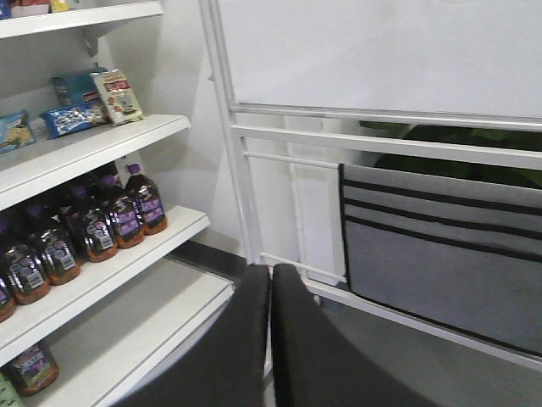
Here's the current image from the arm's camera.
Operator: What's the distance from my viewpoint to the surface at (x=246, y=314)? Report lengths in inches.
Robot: approximately 3.3 inches
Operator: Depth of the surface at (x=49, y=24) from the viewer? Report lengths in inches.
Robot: approximately 33.4 inches
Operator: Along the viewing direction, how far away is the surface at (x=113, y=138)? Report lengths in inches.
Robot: approximately 41.9 inches
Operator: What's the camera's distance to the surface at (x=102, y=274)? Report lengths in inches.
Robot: approximately 41.4 inches
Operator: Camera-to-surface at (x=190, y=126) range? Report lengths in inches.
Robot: approximately 48.8 inches
